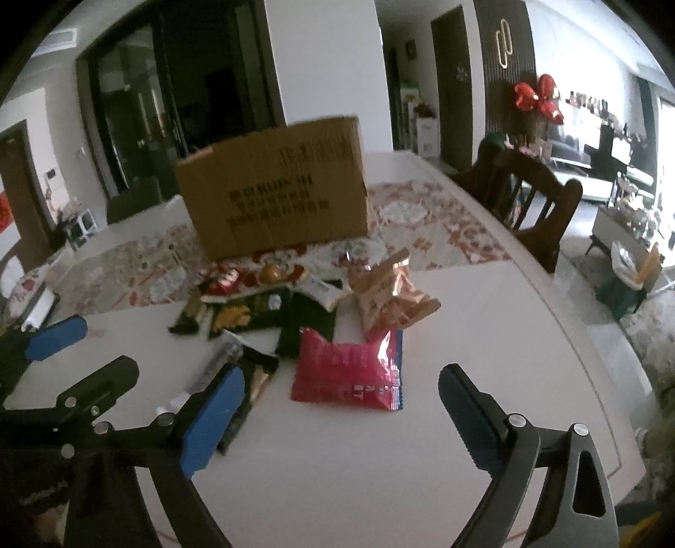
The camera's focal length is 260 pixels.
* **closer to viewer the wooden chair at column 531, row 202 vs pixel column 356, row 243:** Pixel column 356, row 243.
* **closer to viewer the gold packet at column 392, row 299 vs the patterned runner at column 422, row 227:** The gold packet.
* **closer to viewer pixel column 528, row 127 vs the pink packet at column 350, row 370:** The pink packet at column 350, row 370.
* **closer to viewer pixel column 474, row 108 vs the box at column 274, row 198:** The box at column 274, row 198.
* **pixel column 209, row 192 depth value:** 27.2 cm.
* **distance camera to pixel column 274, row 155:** 25.3 cm.
